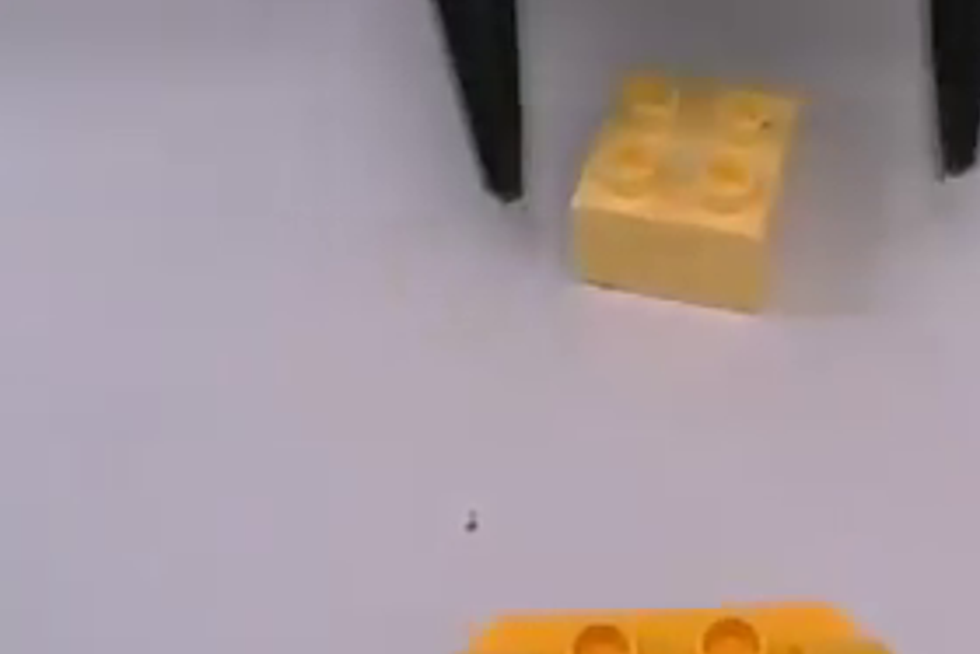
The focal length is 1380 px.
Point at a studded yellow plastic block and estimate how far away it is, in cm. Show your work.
Pixel: (684, 173)
Edges: (582, 174), (776, 204)
Span in pixels = sqrt((776 - 582)^2 + (204 - 174)^2) = 196 px
Actual span ≈ 3.3 cm
Depth = focal length * actual span / span in pixels = 1380 * 3.3 / 196 = 23.2 cm
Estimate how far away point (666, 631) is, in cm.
17.4
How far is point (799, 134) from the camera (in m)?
0.260
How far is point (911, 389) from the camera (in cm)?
22.4
